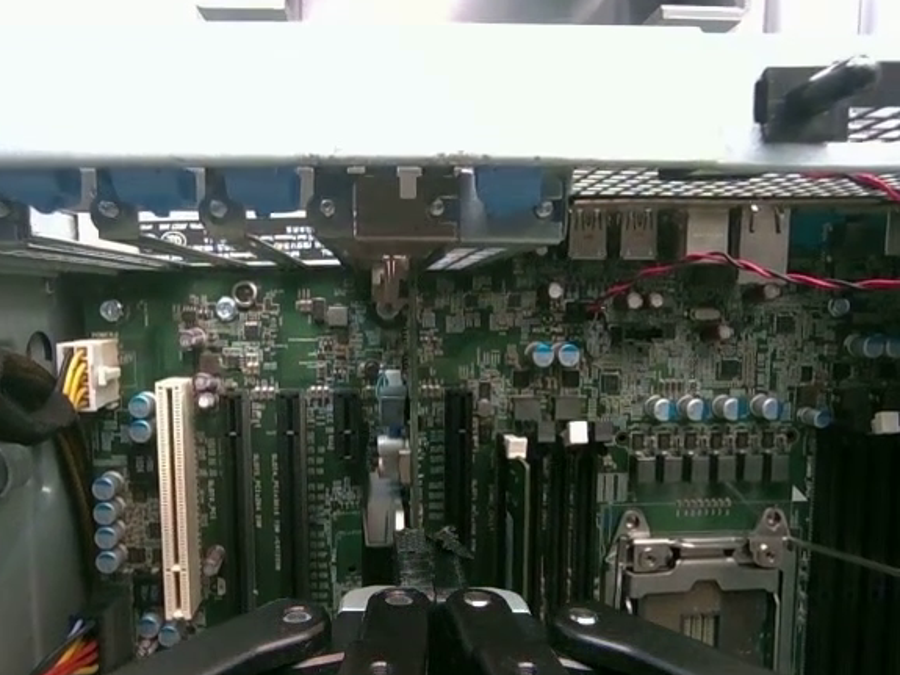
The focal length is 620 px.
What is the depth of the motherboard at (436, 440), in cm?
23.4
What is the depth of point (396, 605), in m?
0.107
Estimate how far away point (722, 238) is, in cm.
20.0
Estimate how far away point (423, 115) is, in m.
0.074
